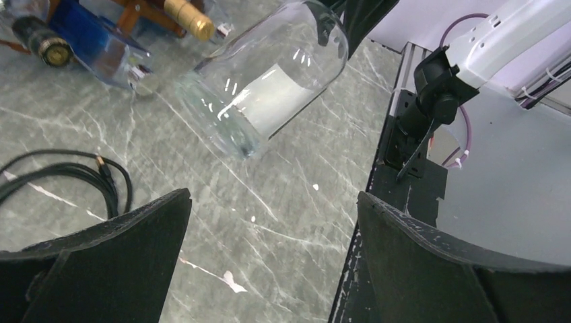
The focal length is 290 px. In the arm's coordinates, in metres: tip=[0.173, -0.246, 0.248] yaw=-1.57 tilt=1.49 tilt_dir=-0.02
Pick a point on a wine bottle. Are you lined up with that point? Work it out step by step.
Wine bottle: pixel (24, 28)
Where the gripper would land if it went straight down: (240, 289)
Gap right in the image ≈ -0.232 m
Gap up in the image ≈ 0.185 m
Image right, in the arm's axes = (cos(yaw), sin(yaw)) = (cos(-1.57), sin(-1.57)) = (0.001, -1.000)
Image up, in the arm's axes = (-sin(yaw), cos(yaw)) = (1.000, 0.001)
Move = gap right × image right + gap up × image up = -0.232 × (0.001, -1.000) + 0.185 × (1.000, 0.001) = (0.185, 0.232) m
New position = tip + move = (0.173, -0.246) + (0.185, 0.232) = (0.358, -0.014) m
Distance to move = √(0.185² + 0.232²) = 0.297 m
Lined up (within 0.02 m)? 0.297 ≥ 0.02, so no
